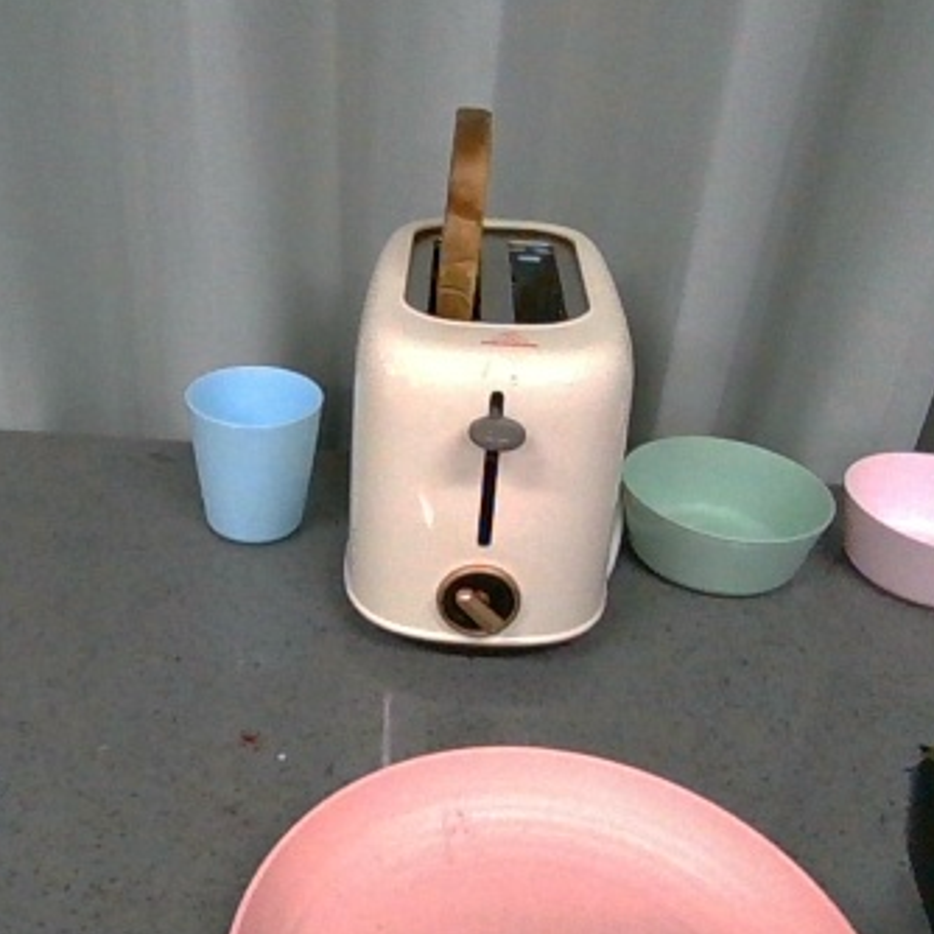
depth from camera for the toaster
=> 0.491 m
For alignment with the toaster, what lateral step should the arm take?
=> Right: 0.054 m
